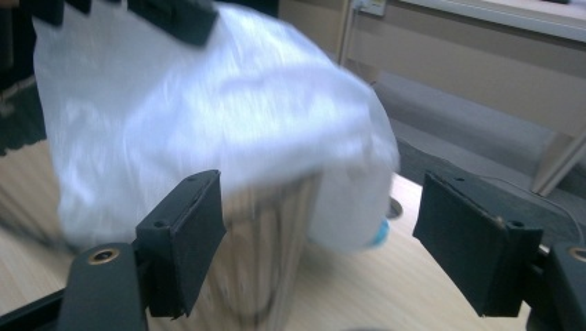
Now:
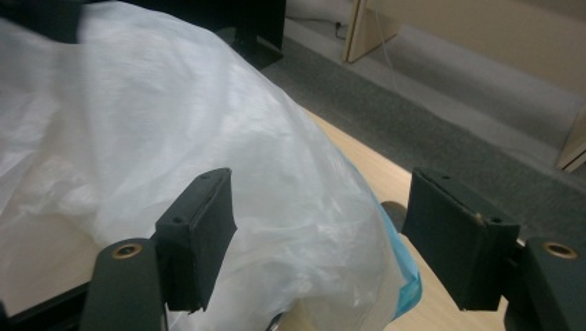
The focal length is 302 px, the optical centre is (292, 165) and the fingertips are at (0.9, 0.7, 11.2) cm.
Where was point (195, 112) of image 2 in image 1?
[256, 61]
